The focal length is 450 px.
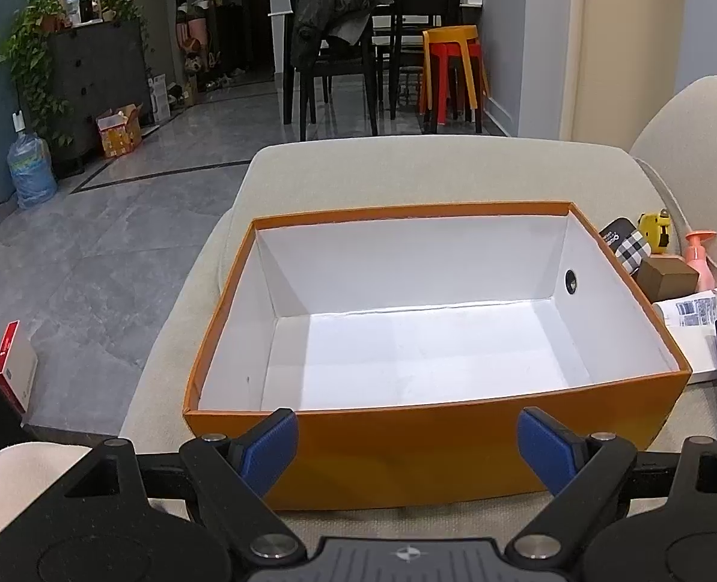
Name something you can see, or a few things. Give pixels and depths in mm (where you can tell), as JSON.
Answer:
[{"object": "red-edged box", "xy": [14, 364]}, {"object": "empty orange box", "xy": [428, 450], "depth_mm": 249}]

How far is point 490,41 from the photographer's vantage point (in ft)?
7.359

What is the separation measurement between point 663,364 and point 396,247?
260 mm

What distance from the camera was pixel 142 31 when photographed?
345.4 centimetres

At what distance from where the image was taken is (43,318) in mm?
1360

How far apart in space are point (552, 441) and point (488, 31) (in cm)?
278.0

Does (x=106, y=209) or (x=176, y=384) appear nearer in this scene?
(x=176, y=384)

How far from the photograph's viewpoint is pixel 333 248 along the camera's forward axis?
42.7 centimetres

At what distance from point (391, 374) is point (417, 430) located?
0.545ft

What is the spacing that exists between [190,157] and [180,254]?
1390 mm

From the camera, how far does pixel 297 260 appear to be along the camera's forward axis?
0.437 meters

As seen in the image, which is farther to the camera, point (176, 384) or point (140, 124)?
point (140, 124)

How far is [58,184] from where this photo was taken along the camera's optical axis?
2.760 meters

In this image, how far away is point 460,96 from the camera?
2.441m

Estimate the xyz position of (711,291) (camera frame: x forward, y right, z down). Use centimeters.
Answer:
(39.3, 39.7, -0.4)

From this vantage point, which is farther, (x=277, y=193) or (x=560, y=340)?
(x=277, y=193)

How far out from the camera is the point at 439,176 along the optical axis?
0.589 metres

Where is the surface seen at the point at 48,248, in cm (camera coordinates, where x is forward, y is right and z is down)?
(186.7, -157.6, -22.7)
